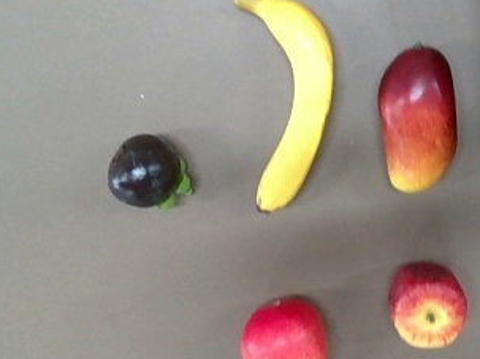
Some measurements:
Q: Suppose the image is a map with north at the bottom. Is the small dark purple fruit near column 149, row 174 north of the banana?
A: Yes
Q: Which direction, right or left, in the image should the apple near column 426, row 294 be carried to place it onto the small dark purple fruit near column 149, row 174?
A: Left
Q: Which side of the small dark purple fruit near column 149, row 174, left or right from the camera's view, can a gripper come in from sideways with no risk of bumping the banana?
A: Left
Q: Which way does the apple travel if it's shoved outward, away from the photo's middle, left or right?
A: Right
